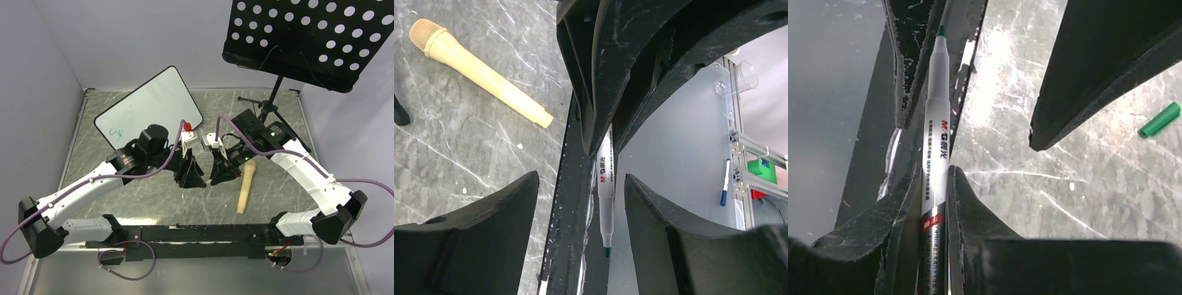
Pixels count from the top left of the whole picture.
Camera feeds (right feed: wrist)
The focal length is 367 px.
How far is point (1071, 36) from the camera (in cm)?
13.8
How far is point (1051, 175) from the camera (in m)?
0.386
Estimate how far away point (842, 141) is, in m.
0.450
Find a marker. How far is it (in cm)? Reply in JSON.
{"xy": [936, 125], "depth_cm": 14.1}
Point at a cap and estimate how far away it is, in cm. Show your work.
Location: (1159, 120)
Edge pixels: (1142, 137), (1179, 106)
Size in the image = √((1179 - 1142)² + (137 - 106)²) = 48 px
Physical size ≈ 4.6 cm
Distance from the camera = focal length · physical size / size in the image = 367 · 4.6 / 48 = 35.2 cm
